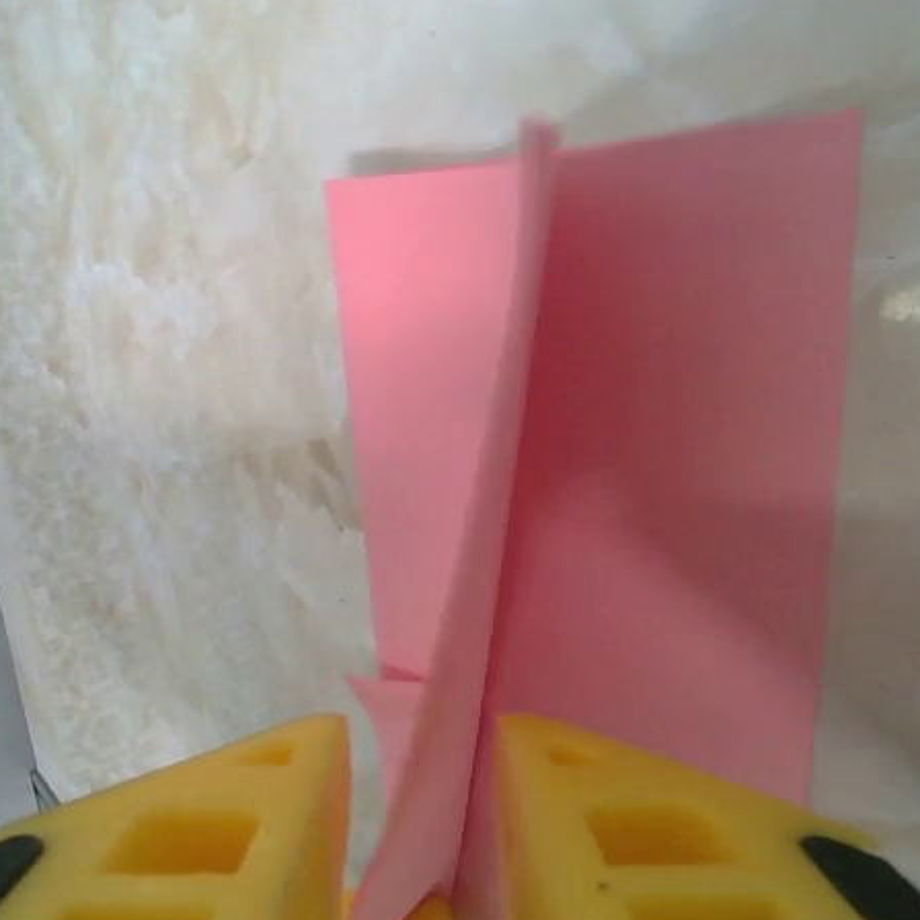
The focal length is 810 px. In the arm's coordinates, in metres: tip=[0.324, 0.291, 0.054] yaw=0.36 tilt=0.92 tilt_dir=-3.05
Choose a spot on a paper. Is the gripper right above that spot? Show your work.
Paper: pixel (664, 458)
Where the gripper would land: (645, 643)
Error right in the picture ≈ 0.002 m
Error up in the picture ≈ 0.029 m
Picture right, in the arm's axes = (cos(yaw), sin(yaw)) = (cos(0.36), sin(0.36)) = (0.936, 0.352)
Picture up, in the arm's axes = (-sin(yaw), cos(yaw)) = (-0.352, 0.936)
Move = error right × picture right + error up × picture up = 0.002 × (0.936, 0.352) + 0.029 × (-0.352, 0.936) = (-0.008, 0.028) m
New position = tip + move = (0.324, 0.291) + (-0.008, 0.028) = (0.316, 0.319) m
Distance to move = √((-0.008)² + 0.028²) = 0.029 m
Lined up (within 0.02 m)? 0.029 ≥ 0.02, so no
